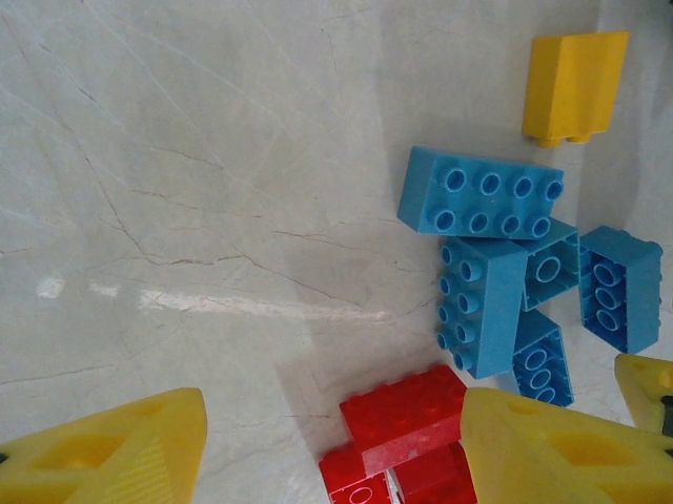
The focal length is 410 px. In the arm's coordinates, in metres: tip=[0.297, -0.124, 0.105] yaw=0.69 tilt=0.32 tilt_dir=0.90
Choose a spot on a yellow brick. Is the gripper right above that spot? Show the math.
Yellow brick: at (575, 68)
Where the gripper would land: (264, 262)
Offset right in the image: about 0.122 m
Offset up in the image: about 0.073 m
Image right, in the arm's axes = (cos(yaw), sin(yaw)) = (cos(0.69), sin(0.69)) = (0.771, 0.637)
Image up, in the arm's axes = (-sin(yaw), cos(yaw)) = (-0.637, 0.771)
Move = offset right * image right + offset up * image up = 0.122 * (0.771, 0.637) + 0.073 * (-0.637, 0.771) = (0.048, 0.134) m
Target = tip + move = (0.297, -0.124) + (0.048, 0.134) = (0.345, 0.010) m
Distance to move = sqrt(0.048^2 + 0.134^2) = 0.142 m
Lined up (within 0.02 m)? 0.142 >= 0.02, so no
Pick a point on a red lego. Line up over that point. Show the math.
Red lego: at (405, 419)
Where the gripper would land: (264, 262)
Offset right in the image: about 0.056 m
Offset up in the image: about -0.078 m
Image right, in the arm's axes = (cos(yaw), sin(yaw)) = (cos(0.69), sin(0.69)) = (0.771, 0.637)
Image up, in the arm's axes = (-sin(yaw), cos(yaw)) = (-0.637, 0.771)
Move = offset right * image right + offset up * image up = 0.056 * (0.771, 0.637) + (-0.078) * (-0.637, 0.771) = (0.093, -0.024) m
Target = tip + move = (0.297, -0.124) + (0.093, -0.024) = (0.390, -0.148) m
Distance to move = sqrt(0.093^2 + (-0.024)^2) = 0.096 m
Lined up before moving (within 0.02 m)? 0.096 >= 0.02, so no
